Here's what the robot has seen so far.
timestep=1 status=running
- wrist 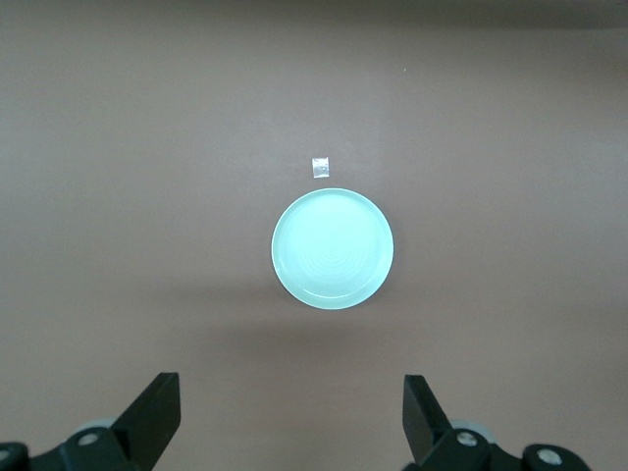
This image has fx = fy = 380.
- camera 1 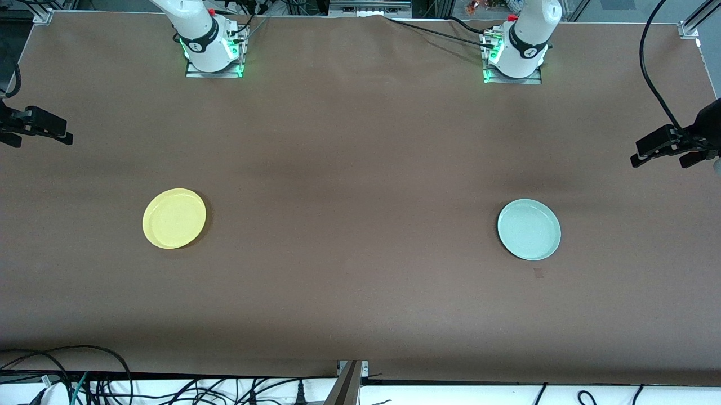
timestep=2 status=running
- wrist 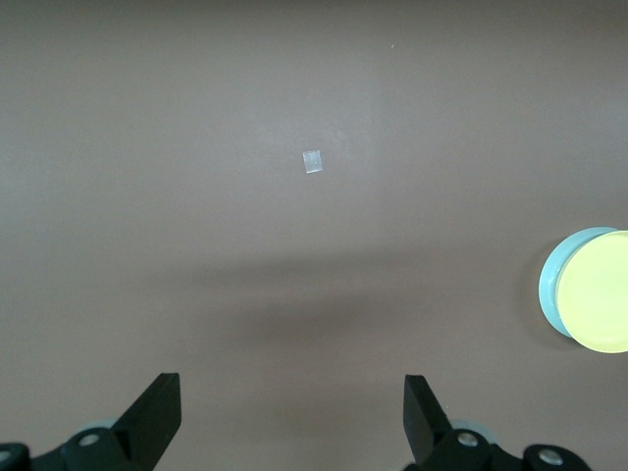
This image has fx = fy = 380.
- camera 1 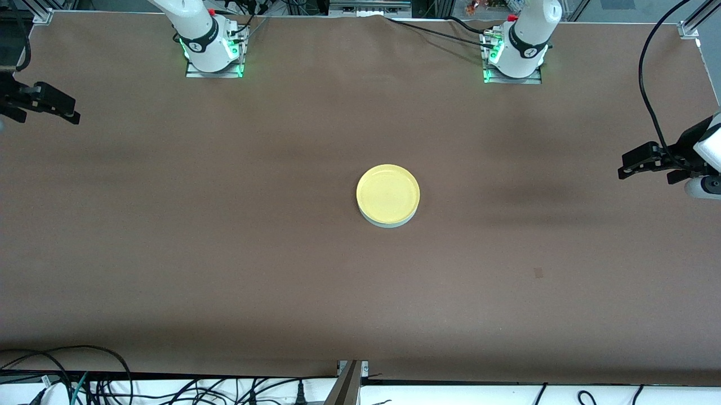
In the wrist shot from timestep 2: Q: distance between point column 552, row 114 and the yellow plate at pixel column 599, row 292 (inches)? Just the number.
10.8

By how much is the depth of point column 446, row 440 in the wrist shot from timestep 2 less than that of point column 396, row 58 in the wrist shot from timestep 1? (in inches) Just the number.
18.3

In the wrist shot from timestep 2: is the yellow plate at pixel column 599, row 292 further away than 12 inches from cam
yes

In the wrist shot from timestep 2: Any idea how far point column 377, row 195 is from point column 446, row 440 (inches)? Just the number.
18.5

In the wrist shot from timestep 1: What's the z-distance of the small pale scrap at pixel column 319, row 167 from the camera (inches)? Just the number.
22.8

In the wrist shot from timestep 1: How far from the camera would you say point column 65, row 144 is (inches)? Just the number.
21.9

